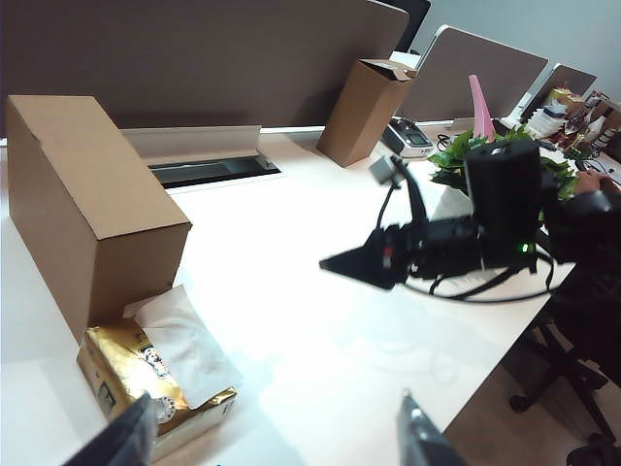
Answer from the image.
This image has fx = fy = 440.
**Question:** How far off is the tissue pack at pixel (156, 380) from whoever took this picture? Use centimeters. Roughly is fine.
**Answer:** 42

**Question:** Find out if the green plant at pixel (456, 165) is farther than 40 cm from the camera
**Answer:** yep

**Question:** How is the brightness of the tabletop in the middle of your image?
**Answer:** Very bright, overexposed to white.

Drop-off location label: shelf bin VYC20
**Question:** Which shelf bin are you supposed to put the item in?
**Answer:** Shelf bin VYC20

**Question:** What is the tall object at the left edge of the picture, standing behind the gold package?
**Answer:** It is a brown cardboard box.

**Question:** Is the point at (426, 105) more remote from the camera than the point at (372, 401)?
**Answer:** yep

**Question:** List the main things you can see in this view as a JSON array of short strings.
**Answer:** ["cardboard boxes", "gold package with white tissue", "black robot arm", "green plant", "white table", "grey desk dividers", "black cable", "chair base"]

